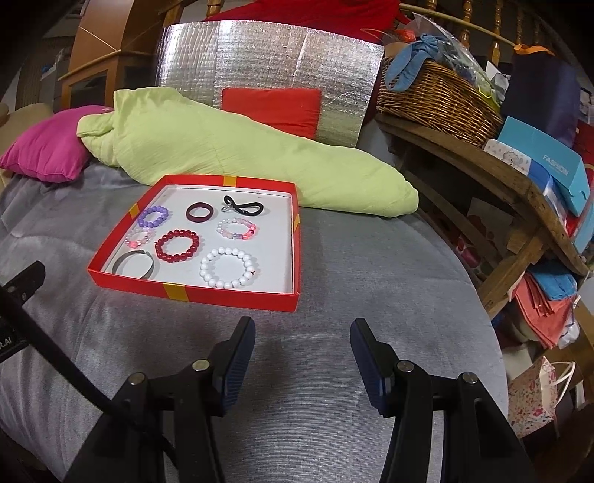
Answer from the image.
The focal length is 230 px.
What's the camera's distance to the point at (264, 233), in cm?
Close to 32.7 centimetres.
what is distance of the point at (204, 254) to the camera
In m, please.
Roughly 0.274 metres from the viewpoint.
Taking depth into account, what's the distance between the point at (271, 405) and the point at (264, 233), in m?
Around 0.231 metres, point to point.
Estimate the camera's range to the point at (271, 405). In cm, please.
Somewhere near 16.5 centimetres.
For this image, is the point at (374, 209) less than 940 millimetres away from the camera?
Yep.
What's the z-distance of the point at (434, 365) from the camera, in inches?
I'd estimate 8.8 inches.
